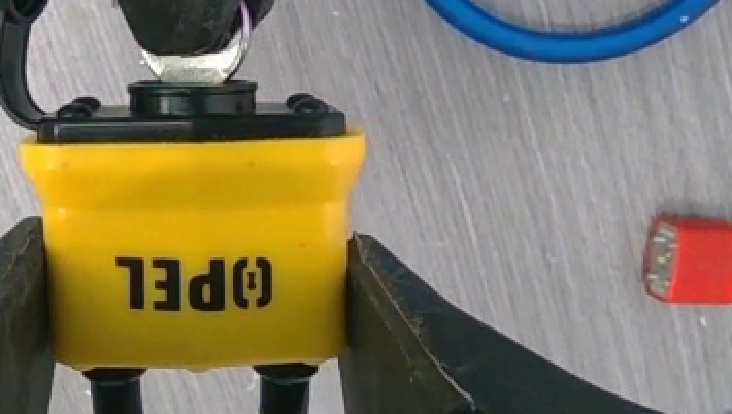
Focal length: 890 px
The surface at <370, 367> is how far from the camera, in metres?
0.115 m
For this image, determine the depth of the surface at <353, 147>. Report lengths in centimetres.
12.7 cm
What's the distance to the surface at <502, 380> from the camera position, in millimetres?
87 mm
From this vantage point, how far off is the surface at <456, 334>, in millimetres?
101 mm
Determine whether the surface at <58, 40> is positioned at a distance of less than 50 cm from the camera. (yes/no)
yes
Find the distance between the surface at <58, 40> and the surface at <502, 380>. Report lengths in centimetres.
29.2 cm
